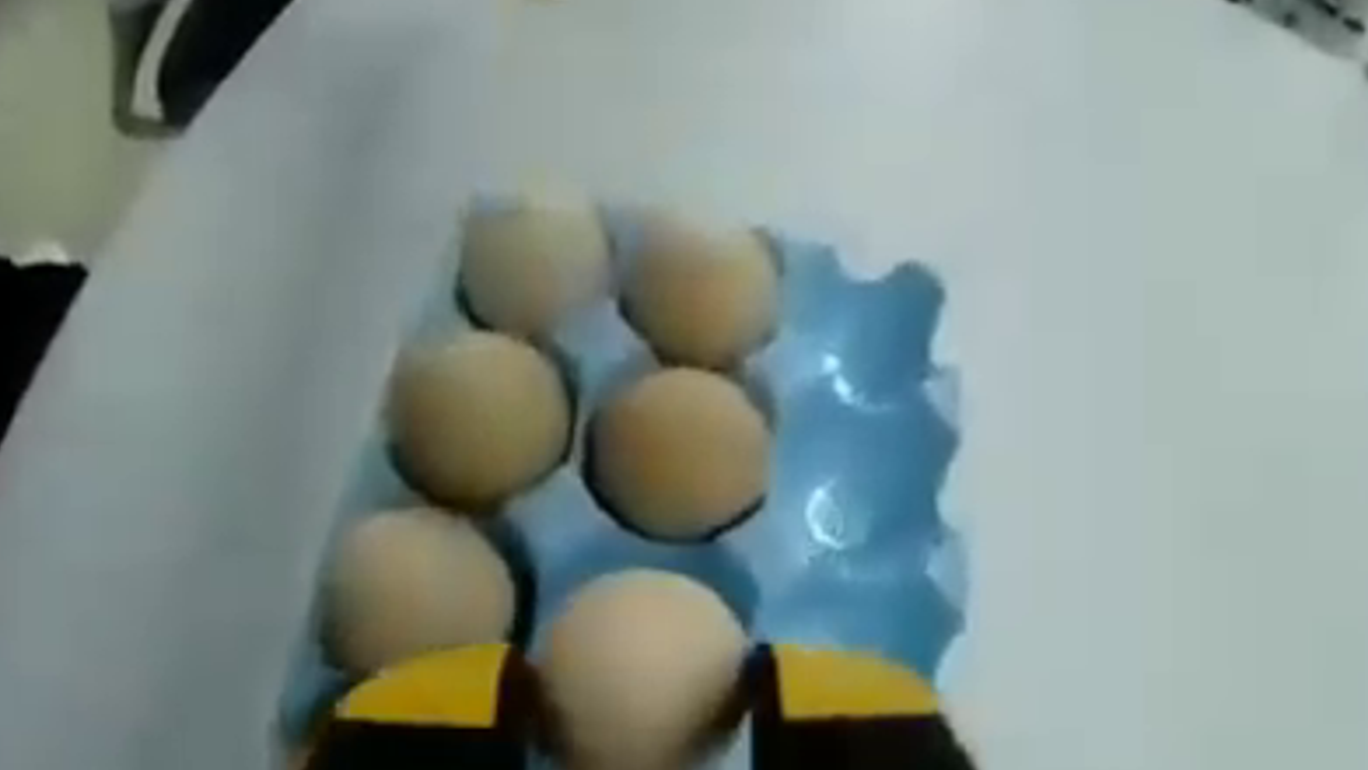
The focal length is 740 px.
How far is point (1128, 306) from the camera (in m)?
0.237
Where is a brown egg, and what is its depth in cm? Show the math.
Location: (694, 288)
Endpoints: (628, 283), (780, 309)
Span in the image = √((780 − 628)² + (309 − 283)²) = 154 px
Real span ≈ 3.9 cm
Depth = focal length × real span / span in the image = 740 × 3.9 / 154 = 18.7 cm
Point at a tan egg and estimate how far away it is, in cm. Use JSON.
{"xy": [477, 400], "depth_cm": 15.1}
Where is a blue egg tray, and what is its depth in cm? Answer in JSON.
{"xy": [834, 575], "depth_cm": 15.4}
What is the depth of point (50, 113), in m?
1.366
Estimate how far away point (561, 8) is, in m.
0.326
